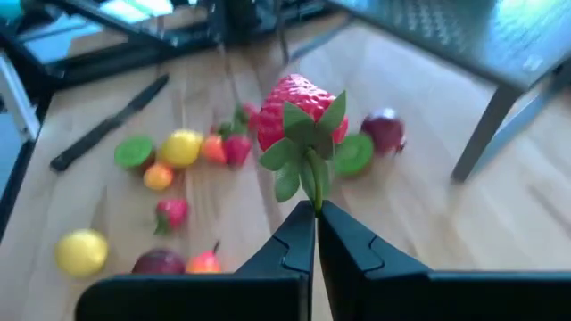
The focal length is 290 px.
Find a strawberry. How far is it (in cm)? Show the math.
Location: (171, 210)
Edges: (171, 199), (171, 230)
Apparent size = 230 − 199 = 31 px
Physical size ≈ 3.5 cm
Distance = focal length × physical size ÷ apparent size = 290 × 3.5 ÷ 31 = 32.7 cm
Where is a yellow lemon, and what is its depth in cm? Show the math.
Location: (82, 249)
Edges: (81, 229), (81, 276)
Apparent size = 276 − 229 = 47 px
Physical size ≈ 4.6 cm
Distance = focal length × physical size ÷ apparent size = 290 × 4.6 ÷ 47 = 28.4 cm
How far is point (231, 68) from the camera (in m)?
0.47
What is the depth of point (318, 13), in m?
0.52
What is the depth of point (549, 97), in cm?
35.6
